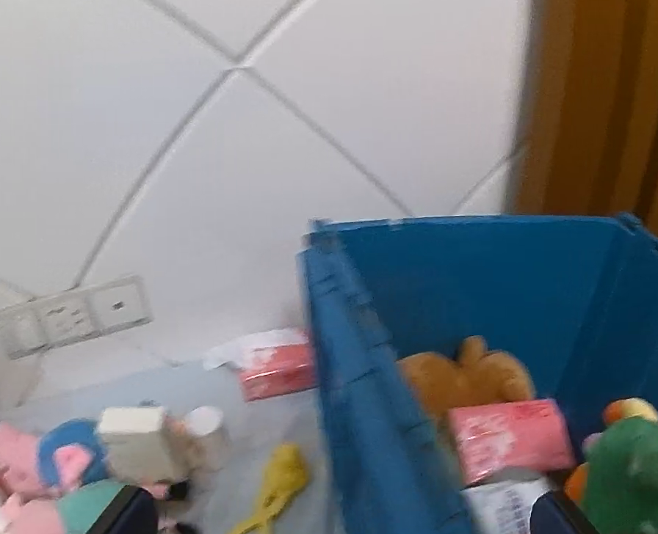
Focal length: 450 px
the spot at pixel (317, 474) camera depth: 513 millimeters
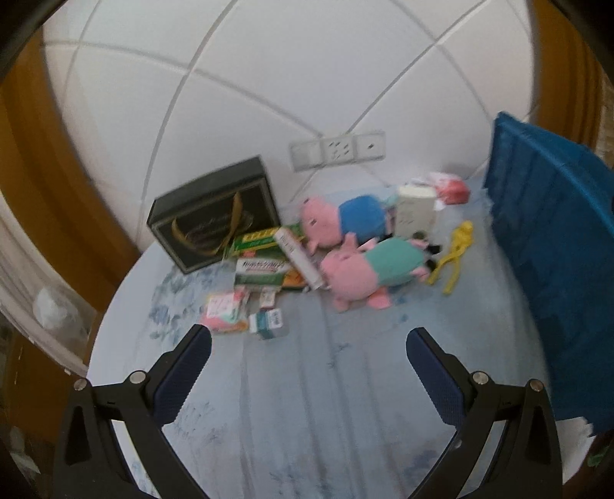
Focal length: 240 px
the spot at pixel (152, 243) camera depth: 671 millimeters
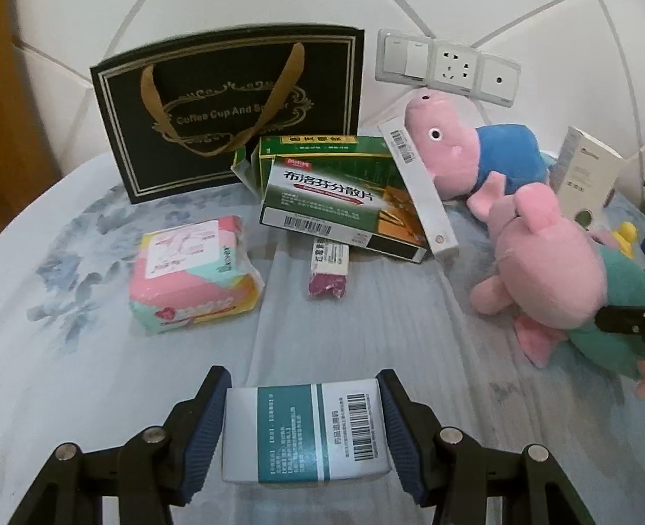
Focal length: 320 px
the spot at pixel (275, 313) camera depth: 223 millimeters
